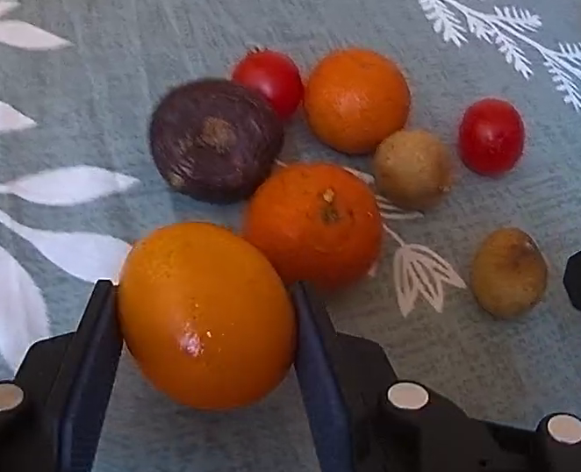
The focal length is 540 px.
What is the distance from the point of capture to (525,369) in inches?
6.31

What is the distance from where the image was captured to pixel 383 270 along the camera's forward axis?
0.563 ft

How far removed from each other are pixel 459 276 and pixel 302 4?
152 mm

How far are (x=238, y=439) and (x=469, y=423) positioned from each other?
0.072m

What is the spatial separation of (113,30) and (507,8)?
0.230 metres

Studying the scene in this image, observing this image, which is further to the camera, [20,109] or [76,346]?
[20,109]

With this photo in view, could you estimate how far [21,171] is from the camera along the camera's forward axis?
161 mm

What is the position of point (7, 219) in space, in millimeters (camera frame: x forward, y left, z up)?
(150, 86, 3)

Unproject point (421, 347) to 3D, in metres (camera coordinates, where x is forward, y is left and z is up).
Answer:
(0.159, -0.040, -0.034)

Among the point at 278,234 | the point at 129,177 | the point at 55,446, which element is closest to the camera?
the point at 55,446

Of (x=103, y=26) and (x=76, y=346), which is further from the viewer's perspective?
(x=103, y=26)

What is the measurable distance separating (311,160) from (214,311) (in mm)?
98

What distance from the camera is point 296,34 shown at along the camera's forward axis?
231 mm

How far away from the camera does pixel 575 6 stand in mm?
317

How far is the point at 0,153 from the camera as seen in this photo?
0.532ft

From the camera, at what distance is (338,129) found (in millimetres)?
180

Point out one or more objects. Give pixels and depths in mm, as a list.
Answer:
- dark purple fruit (215, 139): 159 mm

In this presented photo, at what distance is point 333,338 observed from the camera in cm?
9.8
